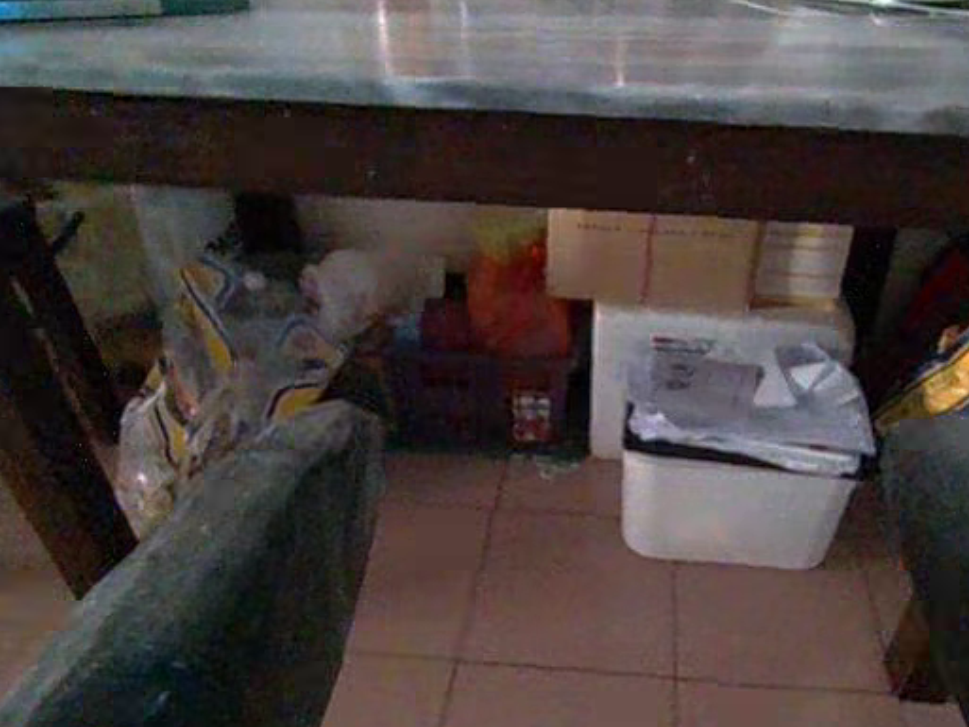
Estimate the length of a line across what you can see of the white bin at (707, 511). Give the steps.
Physical size ≈ 28.6 cm
Opposite edges: (623, 501), (835, 528)
Apparent size = sqrt((835 - 623)^2 + (528 - 501)^2) = 214 px
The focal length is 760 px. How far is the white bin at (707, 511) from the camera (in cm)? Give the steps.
Depth = focal length * physical size / apparent size = 760 * 28.6 / 214 = 101.6 cm
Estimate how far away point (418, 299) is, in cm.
128.3
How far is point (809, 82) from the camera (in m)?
0.517
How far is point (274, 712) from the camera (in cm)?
6.9
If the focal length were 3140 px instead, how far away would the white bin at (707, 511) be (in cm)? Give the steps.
Depth = focal length * physical size / apparent size = 3140 * 28.6 / 214 = 419.6 cm
